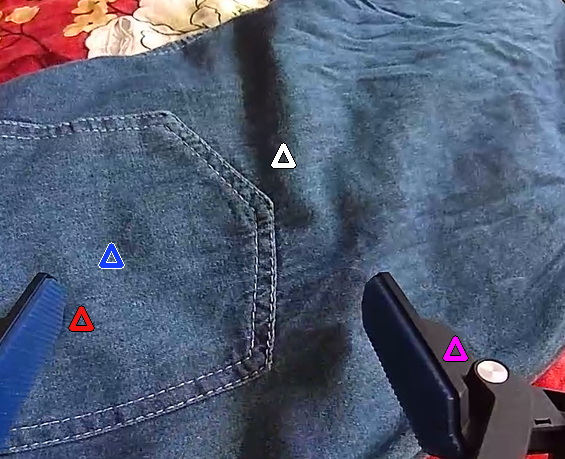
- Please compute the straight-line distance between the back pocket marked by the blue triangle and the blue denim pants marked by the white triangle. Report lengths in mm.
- It's about 69 millimetres.
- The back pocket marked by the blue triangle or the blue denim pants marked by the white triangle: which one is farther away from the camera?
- That's the blue denim pants.
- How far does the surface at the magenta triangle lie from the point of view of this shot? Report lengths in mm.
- About 87 millimetres from the camera.
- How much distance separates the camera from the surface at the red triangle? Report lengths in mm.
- 121 millimetres, roughly.
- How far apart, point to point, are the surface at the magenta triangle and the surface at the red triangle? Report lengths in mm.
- Somewhere around 102 millimetres.
